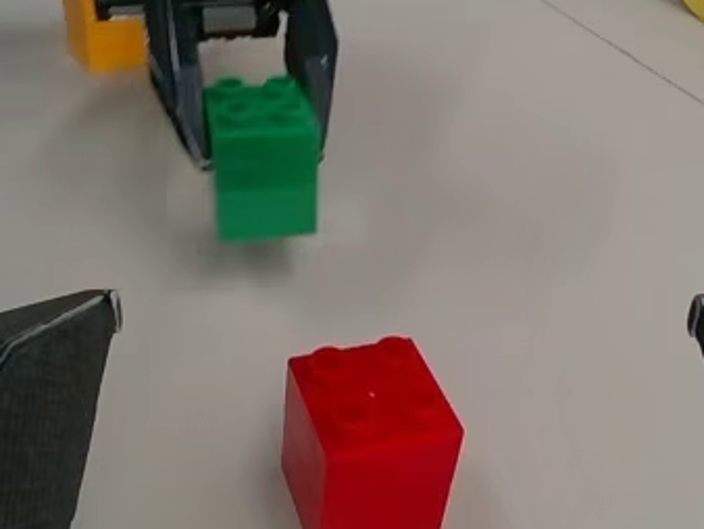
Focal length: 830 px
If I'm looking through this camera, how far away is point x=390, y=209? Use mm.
The camera is 300 mm from point x=390, y=209.

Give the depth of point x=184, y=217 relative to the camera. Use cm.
The camera is 28.4 cm from point x=184, y=217.

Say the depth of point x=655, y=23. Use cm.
It's 50.5 cm away.

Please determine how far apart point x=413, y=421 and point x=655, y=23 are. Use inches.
Just about 16.4 in.

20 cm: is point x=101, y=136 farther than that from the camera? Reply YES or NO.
YES.

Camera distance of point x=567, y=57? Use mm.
Roughly 444 mm.

